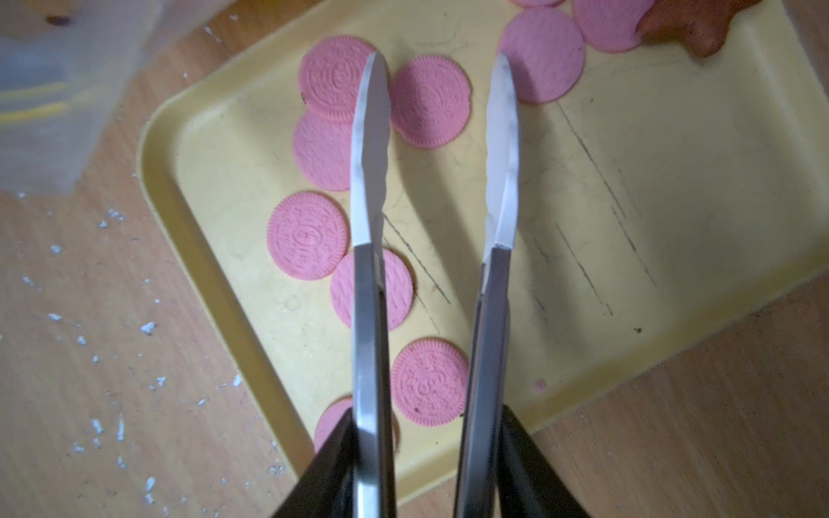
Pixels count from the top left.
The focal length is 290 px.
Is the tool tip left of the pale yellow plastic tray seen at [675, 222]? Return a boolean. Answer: True
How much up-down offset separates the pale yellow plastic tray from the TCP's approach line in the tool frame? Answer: Up by 1.4 inches.
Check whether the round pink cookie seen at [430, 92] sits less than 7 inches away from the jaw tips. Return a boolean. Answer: True
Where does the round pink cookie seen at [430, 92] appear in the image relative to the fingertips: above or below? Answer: Above.
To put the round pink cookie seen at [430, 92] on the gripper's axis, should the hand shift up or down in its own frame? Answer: Up.
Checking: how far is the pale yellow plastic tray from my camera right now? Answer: 5.9 inches.
